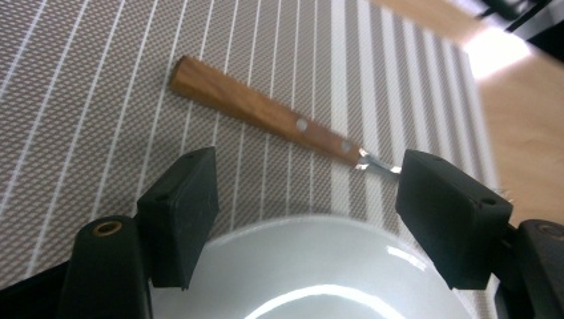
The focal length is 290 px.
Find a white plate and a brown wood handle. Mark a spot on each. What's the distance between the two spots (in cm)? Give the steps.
White plate: at (306, 267), depth ≈ 12.1 cm
Brown wood handle: at (198, 83), depth ≈ 12.2 cm
Gap across the image ≈ 9.0 cm
Depth gap = 12.2 - 12.1 = 0.1 cm
Distance = √(gap across the image² + depth gap²) = √(9.0² + 0.1²) = 9.0 cm
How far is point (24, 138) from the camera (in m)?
0.101
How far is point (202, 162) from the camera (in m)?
0.084
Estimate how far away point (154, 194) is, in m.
0.067
